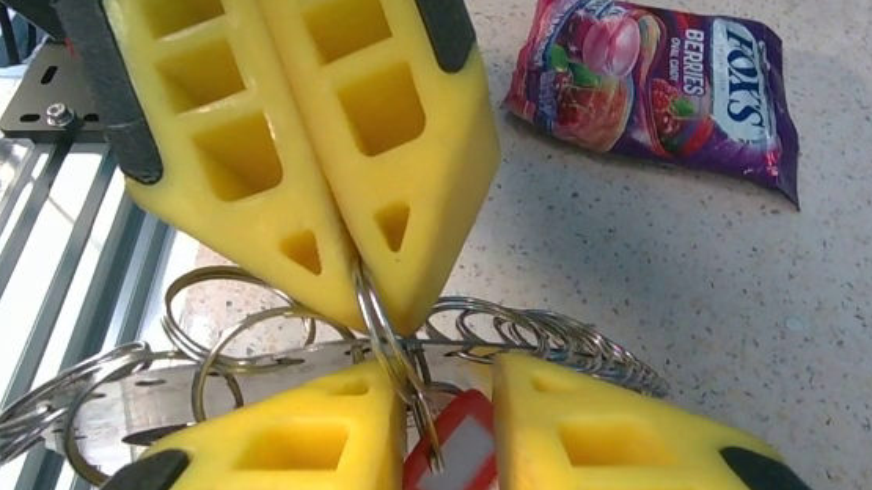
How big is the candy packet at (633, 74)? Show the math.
Real size ≈ 15.9 cm
Opposite edges: (523, 45), (788, 116)
Apparent size = √((788 − 523)² + (116 − 45)²) = 274 px
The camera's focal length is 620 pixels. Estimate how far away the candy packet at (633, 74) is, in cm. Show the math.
Distance from the camera = focal length × real size / apparent size = 620 × 15.9 / 274 = 36.0 cm
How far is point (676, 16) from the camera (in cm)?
36.9
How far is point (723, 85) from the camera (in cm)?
33.6
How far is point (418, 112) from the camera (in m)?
0.088
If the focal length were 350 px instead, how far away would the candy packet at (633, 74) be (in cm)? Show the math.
Distance from the camera = focal length × real size / apparent size = 350 × 15.9 / 274 = 20.3 cm
